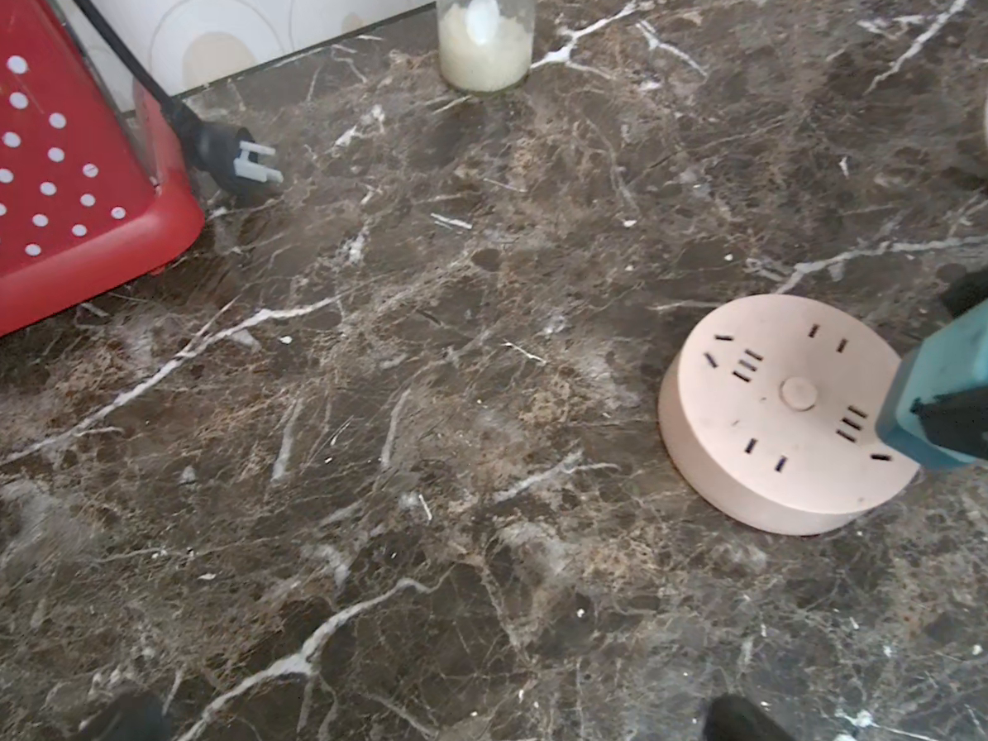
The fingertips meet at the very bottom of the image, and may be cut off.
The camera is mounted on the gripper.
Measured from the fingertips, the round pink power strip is 226 mm away.
